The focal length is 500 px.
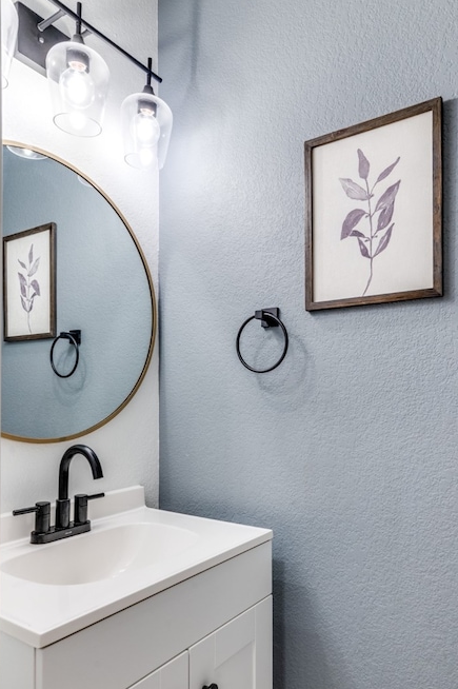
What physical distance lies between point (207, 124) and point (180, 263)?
40 cm

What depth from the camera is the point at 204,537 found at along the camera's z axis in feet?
3.77

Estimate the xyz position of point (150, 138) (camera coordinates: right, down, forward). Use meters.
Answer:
(-0.21, -0.54, 1.38)

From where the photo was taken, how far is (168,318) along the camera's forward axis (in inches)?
60.5

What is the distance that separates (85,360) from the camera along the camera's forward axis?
4.36ft

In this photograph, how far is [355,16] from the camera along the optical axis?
4.01ft

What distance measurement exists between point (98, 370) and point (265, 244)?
0.55 metres

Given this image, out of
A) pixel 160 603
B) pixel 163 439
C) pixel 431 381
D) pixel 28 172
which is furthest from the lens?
pixel 163 439

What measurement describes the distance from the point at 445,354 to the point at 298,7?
3.14ft

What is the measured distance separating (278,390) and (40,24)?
1027 millimetres

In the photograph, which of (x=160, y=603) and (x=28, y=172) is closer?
(x=160, y=603)

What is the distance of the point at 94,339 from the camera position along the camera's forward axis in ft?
4.45

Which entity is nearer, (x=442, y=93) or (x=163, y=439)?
(x=442, y=93)

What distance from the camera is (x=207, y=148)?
4.85 ft

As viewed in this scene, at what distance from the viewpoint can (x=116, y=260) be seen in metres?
1.45

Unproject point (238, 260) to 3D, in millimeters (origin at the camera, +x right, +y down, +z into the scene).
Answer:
(28, -224, 1382)

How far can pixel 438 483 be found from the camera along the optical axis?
102cm

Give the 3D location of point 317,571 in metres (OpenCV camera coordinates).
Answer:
(0.22, 0.56, 1.18)

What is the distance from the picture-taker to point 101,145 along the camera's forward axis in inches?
56.1

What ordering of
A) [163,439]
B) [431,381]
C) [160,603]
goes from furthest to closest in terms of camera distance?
[163,439] > [431,381] > [160,603]

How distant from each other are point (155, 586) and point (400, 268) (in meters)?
0.81

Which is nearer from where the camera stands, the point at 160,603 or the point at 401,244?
the point at 160,603

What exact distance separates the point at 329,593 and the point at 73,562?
0.61 m
